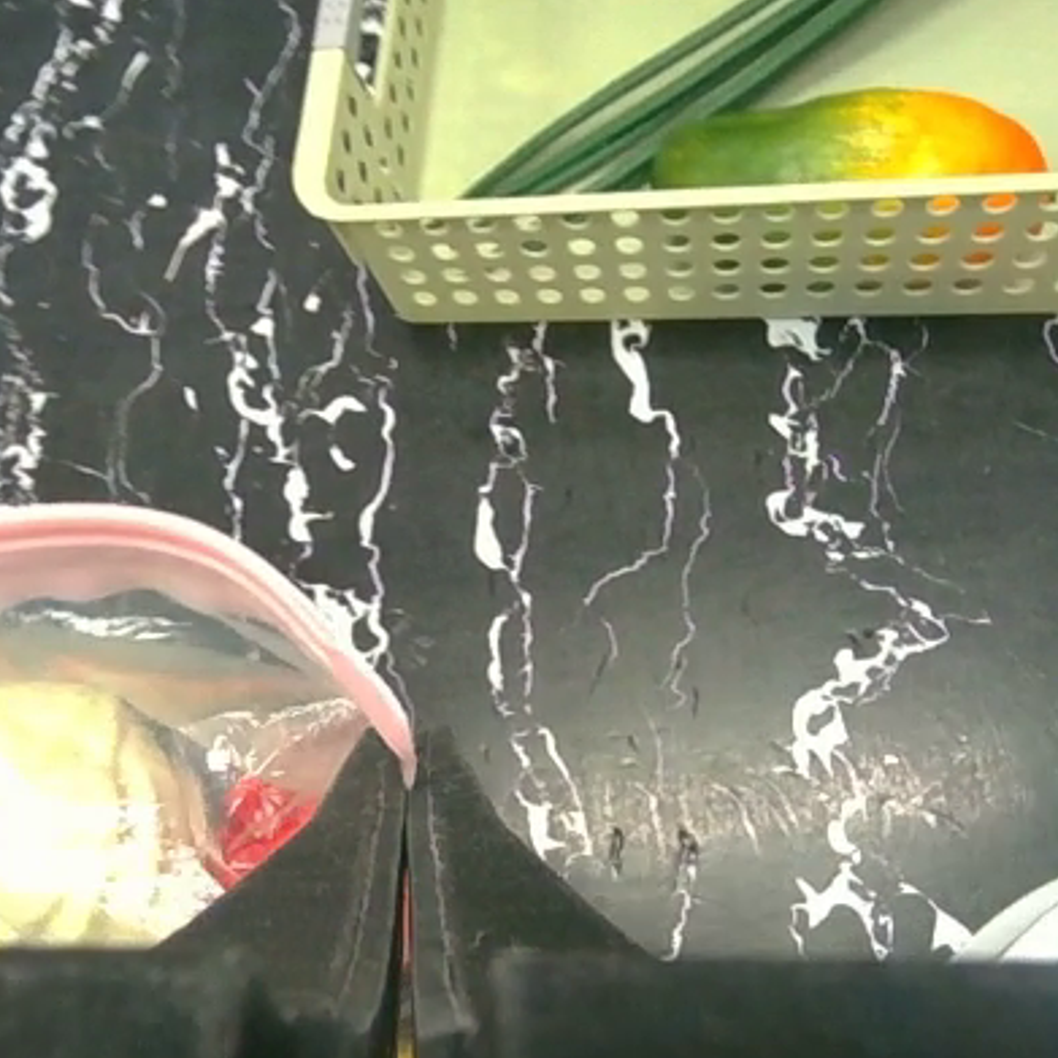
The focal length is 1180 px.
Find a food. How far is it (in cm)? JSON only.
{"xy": [869, 131], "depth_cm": 35.5}
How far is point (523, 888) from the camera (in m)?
0.09
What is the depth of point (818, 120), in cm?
36.3
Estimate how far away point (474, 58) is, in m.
0.46
